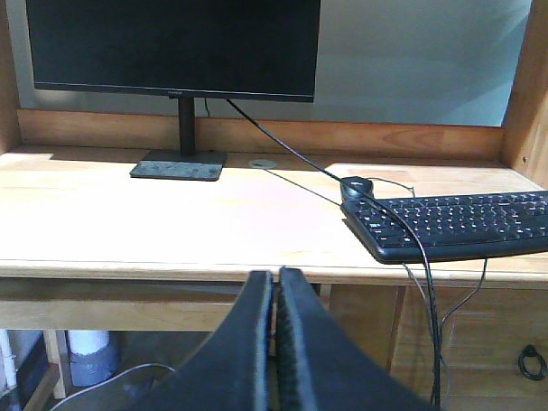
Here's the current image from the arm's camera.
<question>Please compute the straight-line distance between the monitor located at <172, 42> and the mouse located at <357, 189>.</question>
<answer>Around 17.2 inches</answer>
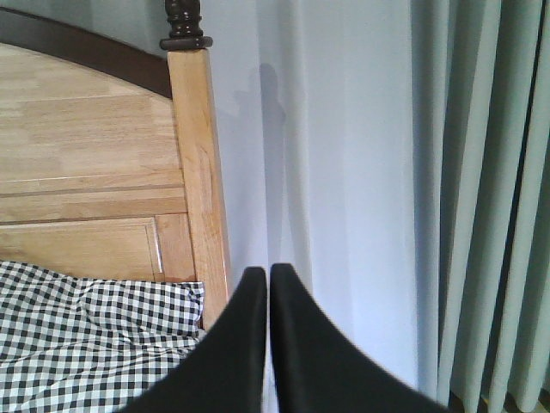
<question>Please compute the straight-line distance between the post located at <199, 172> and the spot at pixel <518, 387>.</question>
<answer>Around 42.5 inches</answer>
